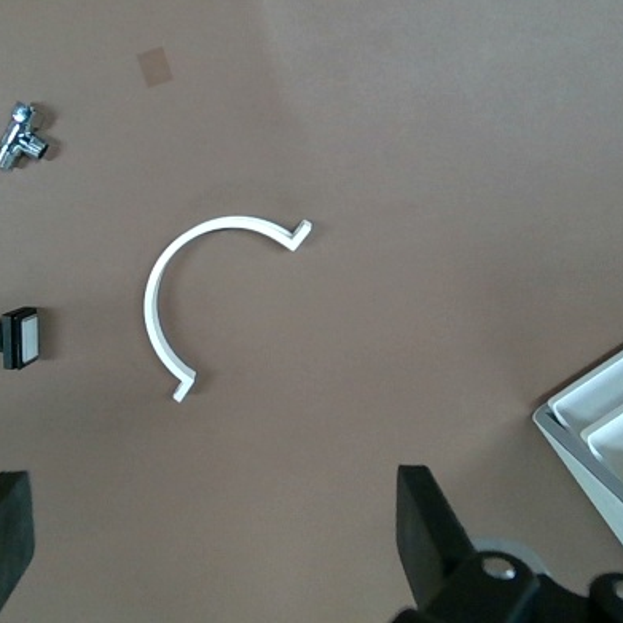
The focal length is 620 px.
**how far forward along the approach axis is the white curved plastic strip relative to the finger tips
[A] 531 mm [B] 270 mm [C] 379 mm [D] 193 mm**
C

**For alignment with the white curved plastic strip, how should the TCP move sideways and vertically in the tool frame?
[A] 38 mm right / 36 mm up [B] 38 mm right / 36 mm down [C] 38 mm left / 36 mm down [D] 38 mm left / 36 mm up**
A

